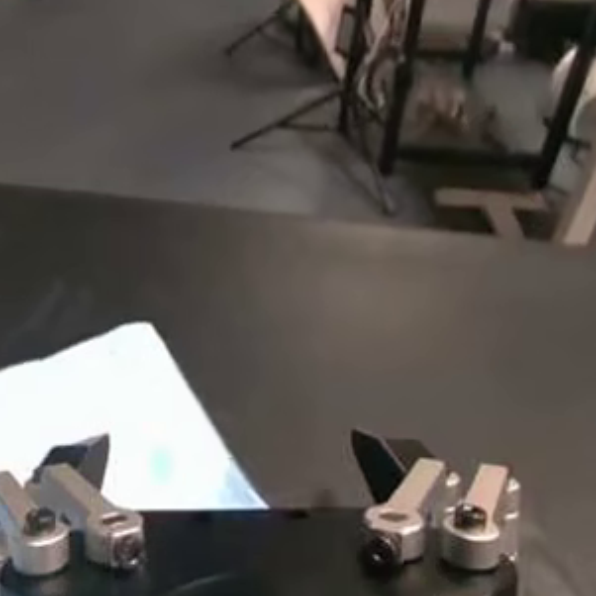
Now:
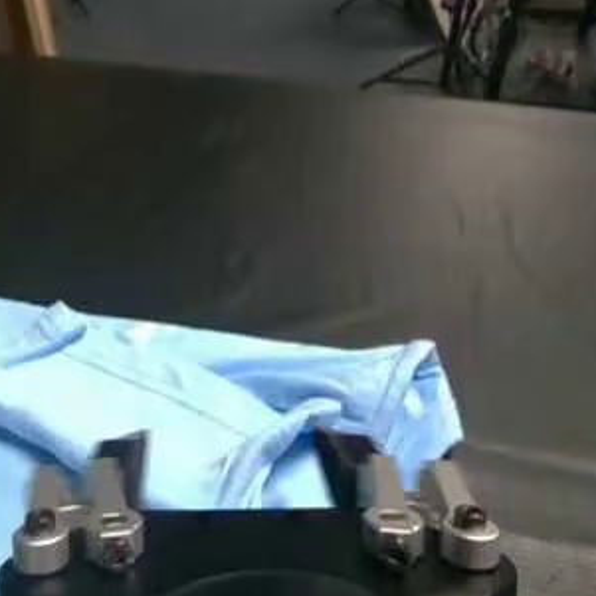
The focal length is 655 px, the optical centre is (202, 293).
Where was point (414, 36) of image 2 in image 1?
[309, 76]
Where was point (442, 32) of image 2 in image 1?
[336, 75]
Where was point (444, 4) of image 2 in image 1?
[338, 49]
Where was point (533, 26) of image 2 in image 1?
[424, 68]
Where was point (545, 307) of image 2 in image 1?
out of view
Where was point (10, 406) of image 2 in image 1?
out of view
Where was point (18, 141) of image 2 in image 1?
out of view
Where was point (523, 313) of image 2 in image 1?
out of view
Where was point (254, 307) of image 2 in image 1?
out of view
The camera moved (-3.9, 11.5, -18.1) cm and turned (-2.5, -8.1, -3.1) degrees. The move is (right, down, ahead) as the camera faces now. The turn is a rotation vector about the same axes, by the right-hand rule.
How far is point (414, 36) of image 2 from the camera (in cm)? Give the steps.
Match in image 1: (309, 76)
Lens distortion: small
With the camera's turn undone = (309, 76) rotated by (2.5, 8.1, 3.1) degrees = (423, 44)
Parallax in x = 423 - 414 = 9 px, too small to triangulate
Depth ≈ 289.7 cm
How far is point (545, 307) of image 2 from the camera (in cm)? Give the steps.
Match in image 1: out of view, so can't triangulate
Depth ≈ 34.5 cm
